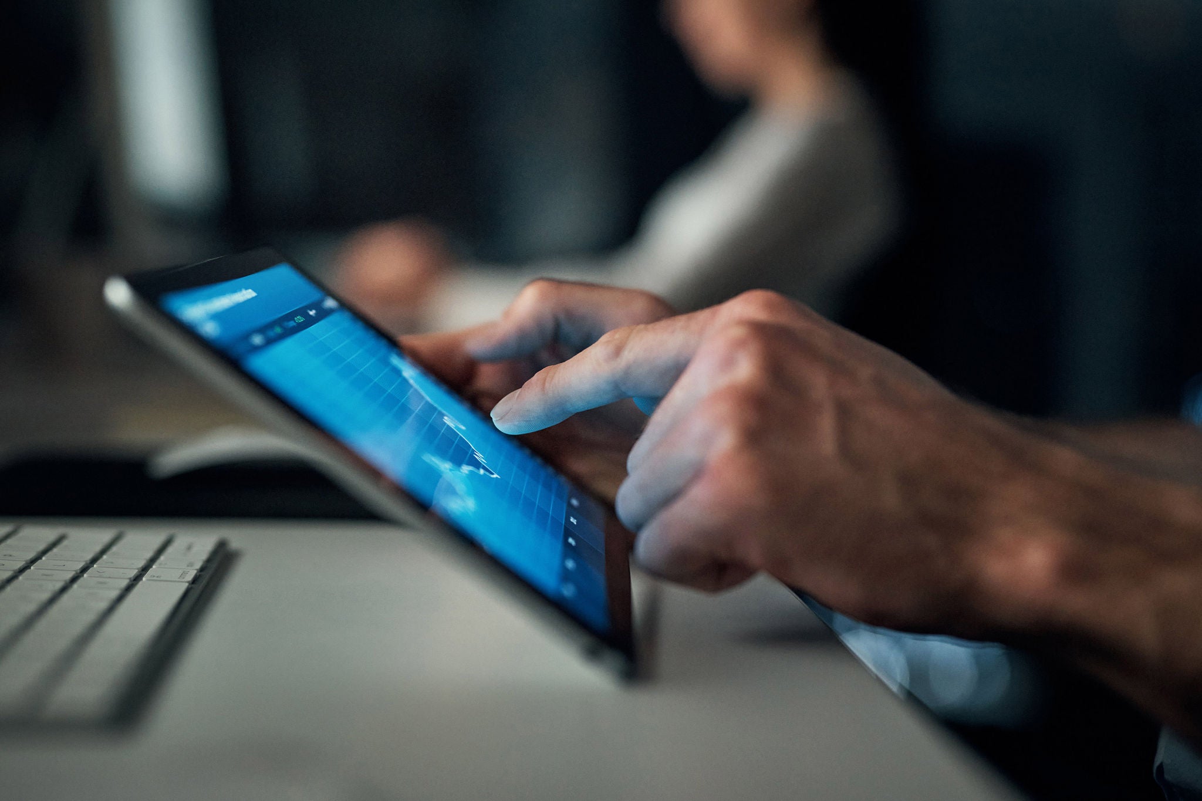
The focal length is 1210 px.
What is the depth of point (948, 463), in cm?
40.3
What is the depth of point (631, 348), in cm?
42.5
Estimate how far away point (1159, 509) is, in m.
0.413
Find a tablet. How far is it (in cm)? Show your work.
Location: (393, 432)
Edge pixels: (152, 270), (631, 624)
Size in pixels = √((631 − 152)² + (624 − 270)²) = 596 px
True size ≈ 19.0 cm
Distance from the camera = focal length × true size ÷ size in pixels = 1210 × 19.0 ÷ 596 = 38.6 cm
